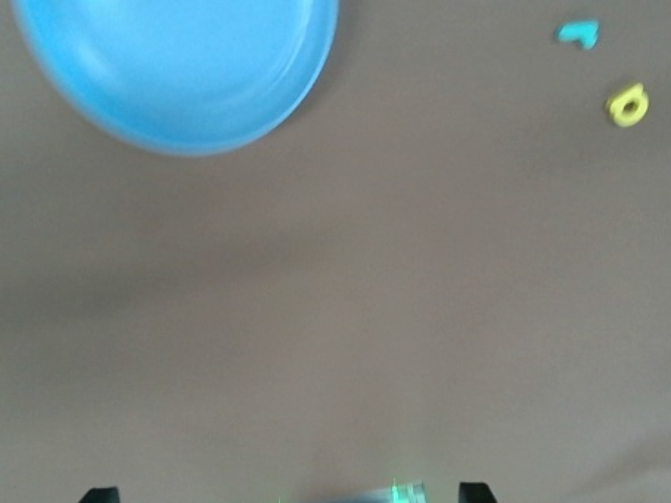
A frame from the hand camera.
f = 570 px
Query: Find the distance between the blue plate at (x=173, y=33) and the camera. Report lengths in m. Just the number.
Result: 0.386
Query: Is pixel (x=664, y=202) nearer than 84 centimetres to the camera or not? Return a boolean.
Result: true
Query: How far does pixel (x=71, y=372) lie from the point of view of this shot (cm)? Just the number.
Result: 51.8
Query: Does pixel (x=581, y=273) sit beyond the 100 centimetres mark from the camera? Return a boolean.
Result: false
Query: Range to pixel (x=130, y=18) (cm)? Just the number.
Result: 38.1
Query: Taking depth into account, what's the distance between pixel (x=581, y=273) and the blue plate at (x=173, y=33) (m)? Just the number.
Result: 0.379
